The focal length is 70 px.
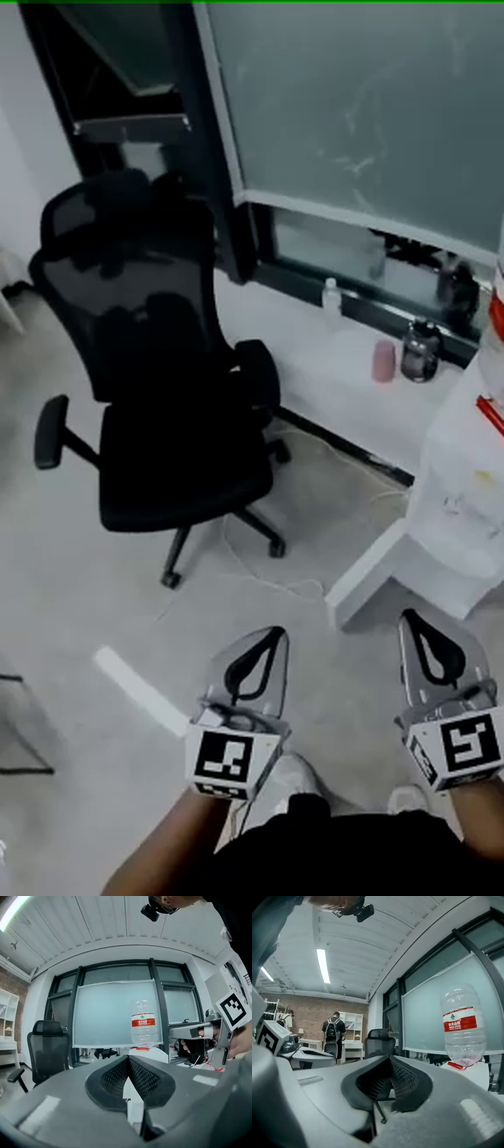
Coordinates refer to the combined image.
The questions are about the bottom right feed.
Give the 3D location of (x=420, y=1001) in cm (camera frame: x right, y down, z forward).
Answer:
(74.7, -36.5, 115.3)

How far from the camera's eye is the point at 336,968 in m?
1.754

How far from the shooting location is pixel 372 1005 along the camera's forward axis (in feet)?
9.163

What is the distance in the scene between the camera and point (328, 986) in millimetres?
2556

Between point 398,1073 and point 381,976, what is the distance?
7.847ft

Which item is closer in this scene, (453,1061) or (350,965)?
(453,1061)

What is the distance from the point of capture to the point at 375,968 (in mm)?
1795

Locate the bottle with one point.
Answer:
(462, 1026)

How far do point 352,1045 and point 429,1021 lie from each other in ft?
7.929

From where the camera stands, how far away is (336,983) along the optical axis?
7.888 feet

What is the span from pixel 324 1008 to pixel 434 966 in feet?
12.184

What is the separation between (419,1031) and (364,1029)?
2.434 m

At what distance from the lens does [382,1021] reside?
2.403 m

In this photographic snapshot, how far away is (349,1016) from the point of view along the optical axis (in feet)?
9.401

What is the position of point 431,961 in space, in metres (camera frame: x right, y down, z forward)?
(0.965, -1.162, 0.946)

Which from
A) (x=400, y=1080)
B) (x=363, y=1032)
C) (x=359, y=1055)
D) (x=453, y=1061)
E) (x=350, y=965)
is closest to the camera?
(x=400, y=1080)

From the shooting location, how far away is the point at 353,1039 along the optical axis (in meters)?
2.907

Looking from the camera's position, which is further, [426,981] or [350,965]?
[350,965]
